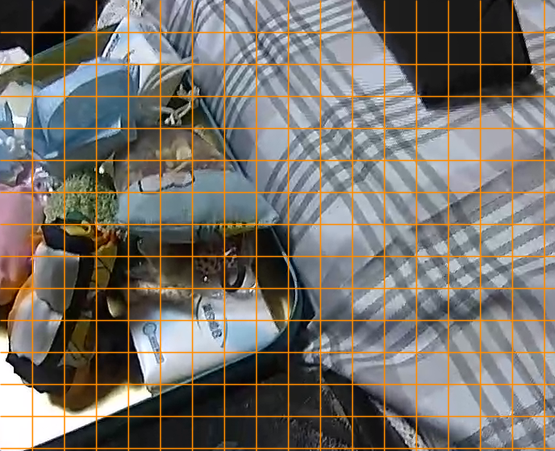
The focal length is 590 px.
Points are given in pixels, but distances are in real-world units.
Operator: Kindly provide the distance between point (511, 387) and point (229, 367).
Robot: about 13.1 cm
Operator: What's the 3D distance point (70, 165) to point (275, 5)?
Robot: about 16.0 cm
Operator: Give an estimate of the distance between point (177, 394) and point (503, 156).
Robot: about 19.1 cm
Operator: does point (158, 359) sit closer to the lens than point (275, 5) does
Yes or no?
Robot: yes
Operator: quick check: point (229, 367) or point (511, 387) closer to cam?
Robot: point (511, 387)
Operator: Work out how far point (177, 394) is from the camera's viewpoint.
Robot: about 27.3 cm
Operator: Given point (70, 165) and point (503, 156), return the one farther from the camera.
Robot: point (70, 165)
